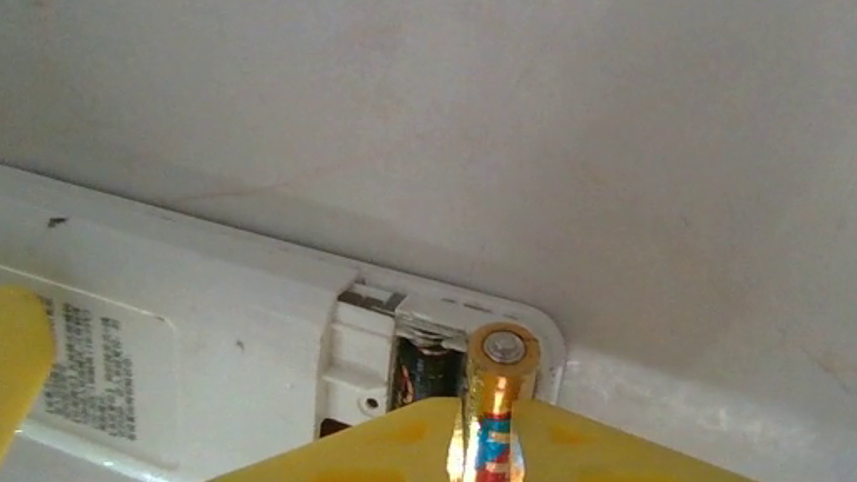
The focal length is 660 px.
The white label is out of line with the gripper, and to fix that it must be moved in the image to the right.
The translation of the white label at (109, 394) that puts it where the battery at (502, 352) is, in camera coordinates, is 6.9 centimeters to the right, 1.4 centimeters up and 2.7 centimeters back.
